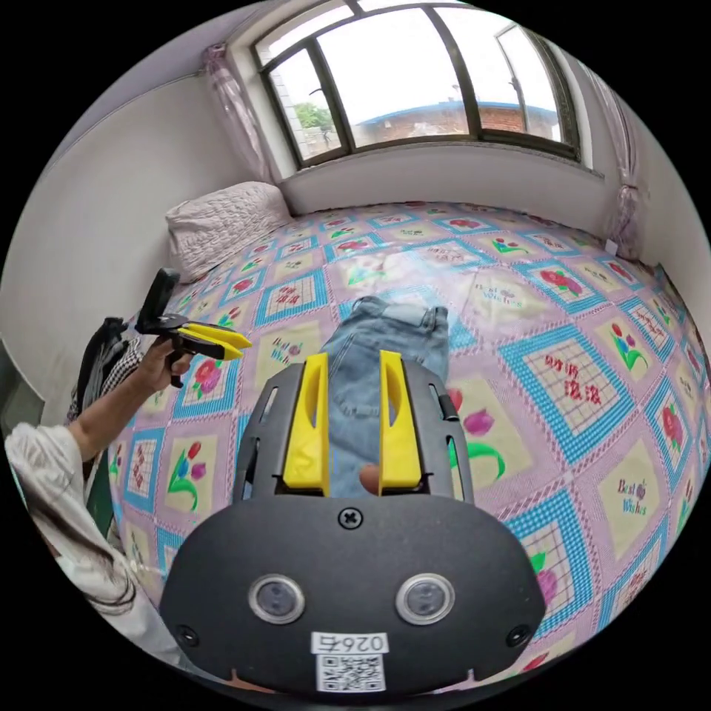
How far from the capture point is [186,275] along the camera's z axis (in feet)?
3.498

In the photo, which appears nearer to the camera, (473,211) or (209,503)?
(209,503)

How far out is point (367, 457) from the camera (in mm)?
248

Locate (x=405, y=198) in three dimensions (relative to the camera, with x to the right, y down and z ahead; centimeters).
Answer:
(31.6, -104.2, 107.9)

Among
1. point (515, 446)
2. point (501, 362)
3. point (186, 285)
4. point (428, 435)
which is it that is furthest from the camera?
point (186, 285)

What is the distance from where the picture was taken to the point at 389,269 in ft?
1.790

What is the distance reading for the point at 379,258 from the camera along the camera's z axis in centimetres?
59.9

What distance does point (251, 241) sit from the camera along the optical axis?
125.0 centimetres

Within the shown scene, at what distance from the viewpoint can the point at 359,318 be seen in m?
0.384

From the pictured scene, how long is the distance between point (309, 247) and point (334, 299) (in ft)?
1.592

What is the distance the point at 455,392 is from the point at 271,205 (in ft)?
5.767

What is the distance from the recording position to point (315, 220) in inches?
46.30

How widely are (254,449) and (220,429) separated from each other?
373mm

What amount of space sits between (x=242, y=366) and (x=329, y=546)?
1.558 ft

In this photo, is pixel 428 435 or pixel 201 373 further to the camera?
pixel 201 373

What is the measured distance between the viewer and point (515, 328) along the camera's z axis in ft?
1.067

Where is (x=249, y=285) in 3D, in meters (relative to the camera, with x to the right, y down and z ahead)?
(-0.427, -0.295, 0.730)

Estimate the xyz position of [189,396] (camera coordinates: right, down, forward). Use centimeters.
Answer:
(-42.2, 9.3, 42.0)

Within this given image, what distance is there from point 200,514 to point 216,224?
1581 mm

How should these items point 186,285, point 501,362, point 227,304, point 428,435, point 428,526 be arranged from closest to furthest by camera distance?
point 428,526, point 428,435, point 501,362, point 227,304, point 186,285

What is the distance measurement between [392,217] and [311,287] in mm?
651

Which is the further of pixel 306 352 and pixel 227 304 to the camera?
pixel 227 304

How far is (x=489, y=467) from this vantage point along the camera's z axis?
0.210m
